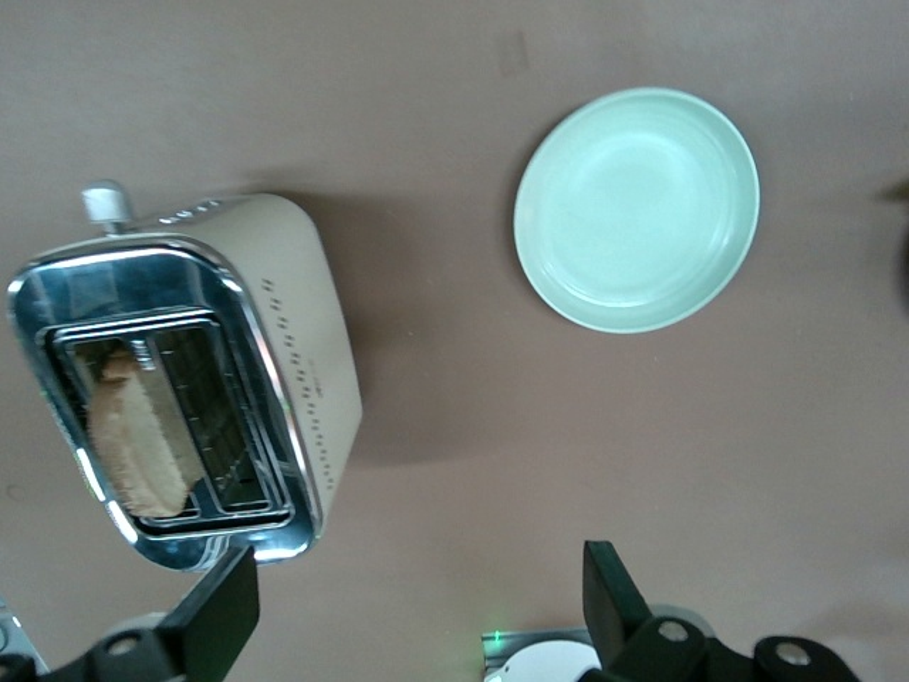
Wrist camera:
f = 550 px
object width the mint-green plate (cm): 20.0
